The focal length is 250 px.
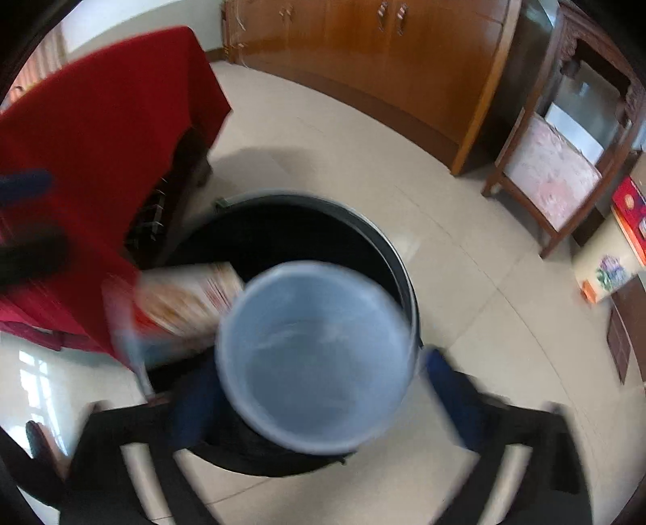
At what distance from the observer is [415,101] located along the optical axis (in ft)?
2.13

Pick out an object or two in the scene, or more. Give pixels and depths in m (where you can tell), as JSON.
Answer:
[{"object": "bin", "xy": [399, 266], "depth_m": 0.204}, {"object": "blue paper cup", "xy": [318, 359]}]

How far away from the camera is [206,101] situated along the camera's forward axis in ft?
1.44

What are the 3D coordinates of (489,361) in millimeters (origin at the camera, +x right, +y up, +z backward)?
(335, -169, -407)

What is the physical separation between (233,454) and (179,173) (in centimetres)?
55.5

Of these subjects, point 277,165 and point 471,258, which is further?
point 277,165

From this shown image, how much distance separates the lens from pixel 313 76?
3.165 feet

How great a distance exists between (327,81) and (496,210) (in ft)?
3.12

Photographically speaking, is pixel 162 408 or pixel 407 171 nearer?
pixel 162 408

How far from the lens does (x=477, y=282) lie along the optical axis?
501mm

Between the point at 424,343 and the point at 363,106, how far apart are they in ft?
3.15

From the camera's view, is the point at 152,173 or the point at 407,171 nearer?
the point at 152,173

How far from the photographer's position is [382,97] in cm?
74.8

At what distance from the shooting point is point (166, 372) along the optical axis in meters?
0.17

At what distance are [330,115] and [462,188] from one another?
0.60m

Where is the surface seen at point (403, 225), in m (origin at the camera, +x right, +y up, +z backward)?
(0.184, 0.127, -0.566)

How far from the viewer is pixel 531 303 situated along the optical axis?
48.0 cm

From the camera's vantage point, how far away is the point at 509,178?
0.57 meters
